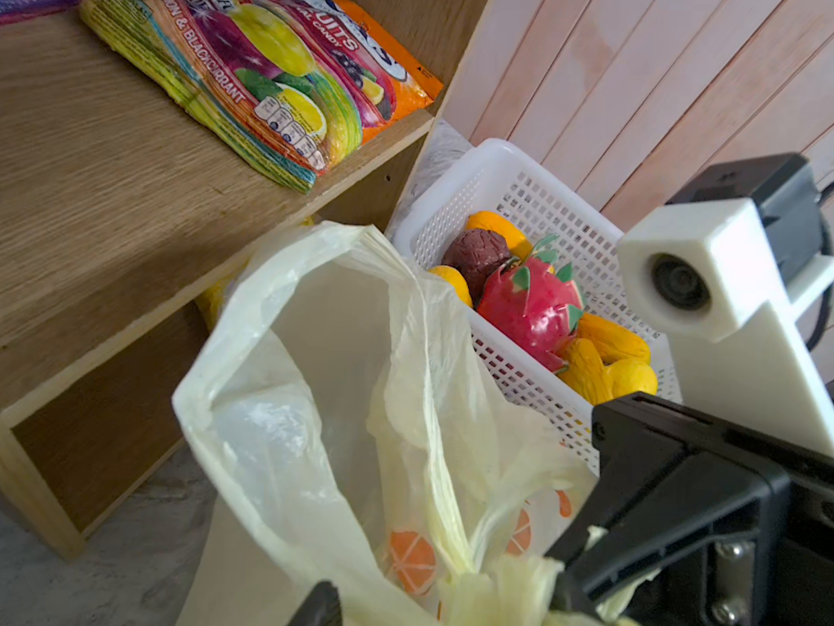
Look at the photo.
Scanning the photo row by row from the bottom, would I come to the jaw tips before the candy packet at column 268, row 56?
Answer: Yes
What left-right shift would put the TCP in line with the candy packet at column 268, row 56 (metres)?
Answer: Left: 0.086m
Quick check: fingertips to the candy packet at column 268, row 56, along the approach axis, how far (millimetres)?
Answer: About 211mm
